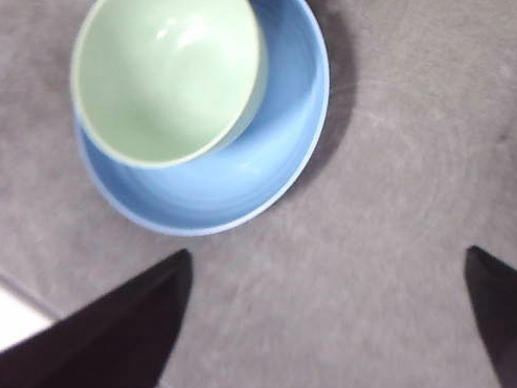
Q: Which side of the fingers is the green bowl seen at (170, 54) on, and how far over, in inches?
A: Left 4.6 inches.
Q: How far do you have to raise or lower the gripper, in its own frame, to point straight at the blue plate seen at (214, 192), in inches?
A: Down 3.0 inches.
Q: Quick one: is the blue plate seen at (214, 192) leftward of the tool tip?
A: Yes.
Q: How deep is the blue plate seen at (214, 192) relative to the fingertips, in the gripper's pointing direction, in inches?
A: ~7.7 inches.
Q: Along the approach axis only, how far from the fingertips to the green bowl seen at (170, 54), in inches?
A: ~9.7 inches.
